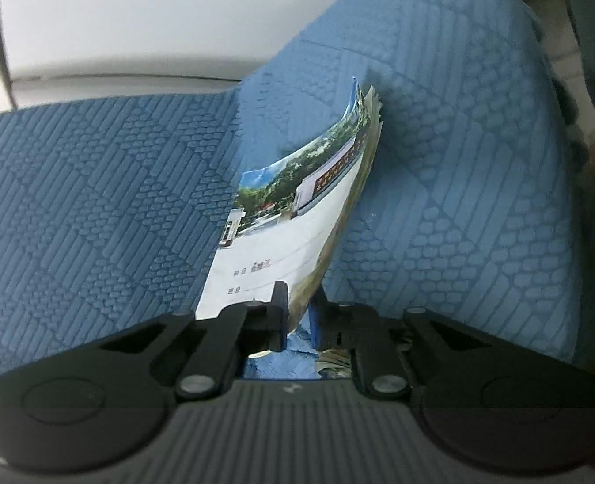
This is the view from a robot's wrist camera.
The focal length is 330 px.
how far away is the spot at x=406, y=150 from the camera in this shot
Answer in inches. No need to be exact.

8

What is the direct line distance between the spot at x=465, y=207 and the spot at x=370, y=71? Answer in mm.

115

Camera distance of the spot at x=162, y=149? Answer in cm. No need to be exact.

31

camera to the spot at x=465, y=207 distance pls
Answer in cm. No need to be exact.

18

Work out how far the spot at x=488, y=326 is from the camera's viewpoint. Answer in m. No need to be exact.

0.18

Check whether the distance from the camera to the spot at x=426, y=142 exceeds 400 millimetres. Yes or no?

no

